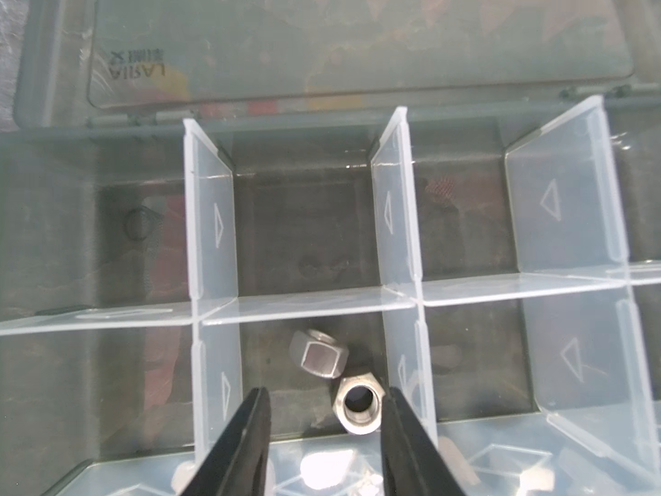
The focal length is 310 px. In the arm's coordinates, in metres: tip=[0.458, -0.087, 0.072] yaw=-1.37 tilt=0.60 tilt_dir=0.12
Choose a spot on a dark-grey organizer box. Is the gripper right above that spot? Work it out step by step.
Dark-grey organizer box: at (20, 233)
Spot straight below the gripper: (314, 366)
Gap right in the image: about -0.113 m
Gap up in the image: about 0.054 m
Image right, in the arm's axes = (cos(yaw), sin(yaw)) = (cos(-1.37), sin(-1.37)) = (0.199, -0.980)
Image up, in the arm's axes = (-sin(yaw), cos(yaw)) = (0.980, 0.199)
Move = gap right * image right + gap up * image up = -0.113 * (0.199, -0.980) + 0.054 * (0.980, 0.199) = (0.030, 0.121) m
New position = tip + move = (0.458, -0.087) + (0.030, 0.121) = (0.488, 0.034) m
Length of the move = sqrt(0.030^2 + 0.121^2) = 0.125 m
Lined up (within 0.02 m)? 0.125 >= 0.02, so no
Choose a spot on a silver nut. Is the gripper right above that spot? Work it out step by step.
Silver nut: at (358, 407)
Spot straight below the gripper: (314, 366)
Gap right in the image: about 0.022 m
Gap up in the image: about -0.019 m
Image right, in the arm's axes = (cos(yaw), sin(yaw)) = (cos(-1.37), sin(-1.37)) = (0.199, -0.980)
Image up, in the arm's axes = (-sin(yaw), cos(yaw)) = (0.980, 0.199)
Move = gap right * image right + gap up * image up = 0.022 * (0.199, -0.980) + (-0.019) * (0.980, 0.199) = (-0.014, -0.025) m
New position = tip + move = (0.458, -0.087) + (-0.014, -0.025) = (0.444, -0.112) m
Length of the move = sqrt((-0.014)^2 + (-0.025)^2) = 0.029 m
Lined up (within 0.02 m)? 0.029 >= 0.02, so no
